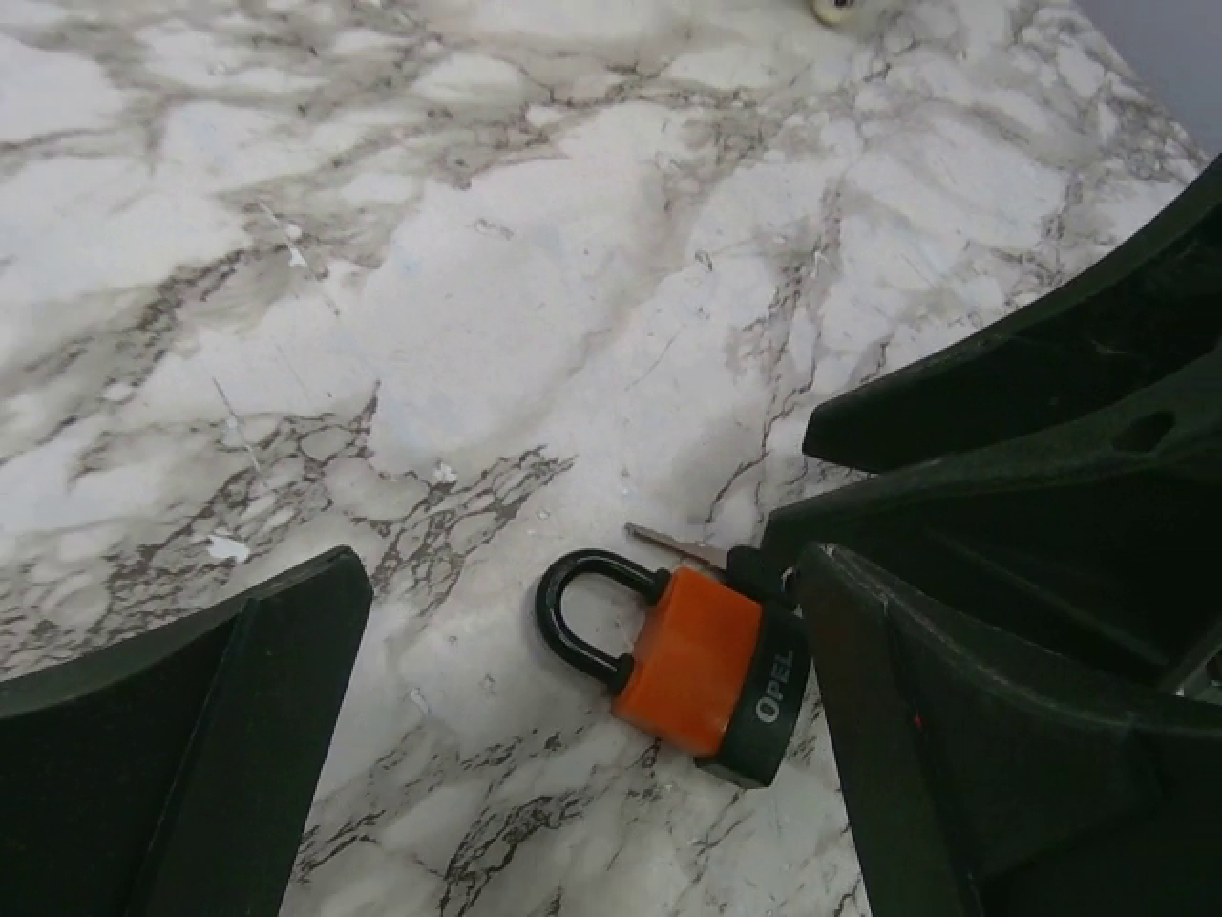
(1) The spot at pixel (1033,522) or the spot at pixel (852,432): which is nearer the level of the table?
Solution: The spot at pixel (852,432).
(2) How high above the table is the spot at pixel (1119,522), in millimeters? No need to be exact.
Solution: 107 mm.
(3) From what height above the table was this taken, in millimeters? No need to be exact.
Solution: 188 mm.
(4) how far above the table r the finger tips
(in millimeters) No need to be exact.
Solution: 53 mm.
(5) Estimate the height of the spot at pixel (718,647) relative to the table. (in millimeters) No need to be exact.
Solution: 21 mm.
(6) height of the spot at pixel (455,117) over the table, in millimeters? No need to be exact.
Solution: 0 mm.
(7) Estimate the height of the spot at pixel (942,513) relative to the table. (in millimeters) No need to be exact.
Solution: 84 mm.
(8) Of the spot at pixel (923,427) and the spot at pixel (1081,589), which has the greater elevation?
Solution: The spot at pixel (1081,589).
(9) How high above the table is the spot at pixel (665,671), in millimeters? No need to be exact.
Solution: 19 mm.
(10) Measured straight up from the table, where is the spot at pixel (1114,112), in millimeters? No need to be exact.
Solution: 0 mm.
